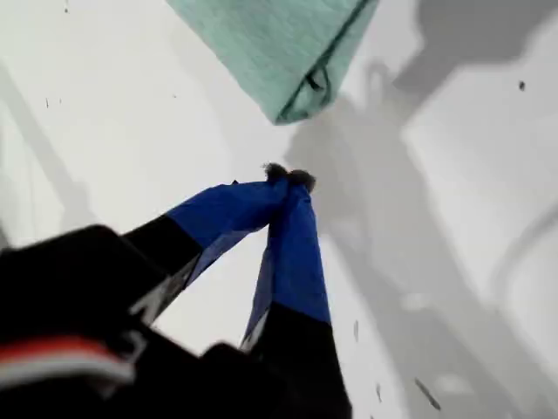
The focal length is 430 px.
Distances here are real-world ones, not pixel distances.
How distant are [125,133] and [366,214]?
17.5cm

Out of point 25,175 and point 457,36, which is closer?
point 457,36

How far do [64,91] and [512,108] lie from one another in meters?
0.29

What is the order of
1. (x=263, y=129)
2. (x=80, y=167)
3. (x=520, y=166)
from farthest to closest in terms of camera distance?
(x=80, y=167) → (x=263, y=129) → (x=520, y=166)

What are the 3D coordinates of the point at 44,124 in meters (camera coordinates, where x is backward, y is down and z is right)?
(-0.341, -0.067, -0.183)

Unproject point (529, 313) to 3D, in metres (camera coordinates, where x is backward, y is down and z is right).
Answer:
(-0.176, 0.043, 0.103)

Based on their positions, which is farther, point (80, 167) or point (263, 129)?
point (80, 167)

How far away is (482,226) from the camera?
179 mm

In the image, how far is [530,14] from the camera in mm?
151

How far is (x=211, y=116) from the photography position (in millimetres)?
243

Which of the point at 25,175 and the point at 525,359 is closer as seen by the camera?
the point at 525,359

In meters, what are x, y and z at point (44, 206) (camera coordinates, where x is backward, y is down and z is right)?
(-0.371, -0.003, -0.200)

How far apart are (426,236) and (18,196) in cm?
36.1

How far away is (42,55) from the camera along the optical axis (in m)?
0.32

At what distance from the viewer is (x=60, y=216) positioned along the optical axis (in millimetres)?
361

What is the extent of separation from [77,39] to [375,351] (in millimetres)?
275

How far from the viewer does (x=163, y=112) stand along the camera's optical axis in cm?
26.4

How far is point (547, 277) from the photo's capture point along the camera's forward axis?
17.0cm

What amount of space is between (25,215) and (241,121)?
0.27 m

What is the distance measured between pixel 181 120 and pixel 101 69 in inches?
3.05

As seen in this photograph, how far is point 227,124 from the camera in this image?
0.24m

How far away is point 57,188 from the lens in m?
0.35

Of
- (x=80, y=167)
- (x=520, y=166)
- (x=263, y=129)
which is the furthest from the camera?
(x=80, y=167)
